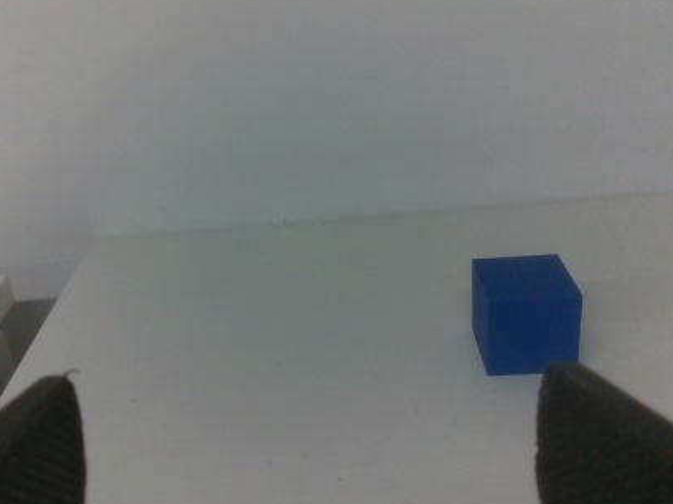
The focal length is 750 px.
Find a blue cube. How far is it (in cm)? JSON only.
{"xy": [528, 313], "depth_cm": 39.9}
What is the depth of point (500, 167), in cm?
61.6
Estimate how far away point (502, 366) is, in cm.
41.6
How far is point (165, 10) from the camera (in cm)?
56.9
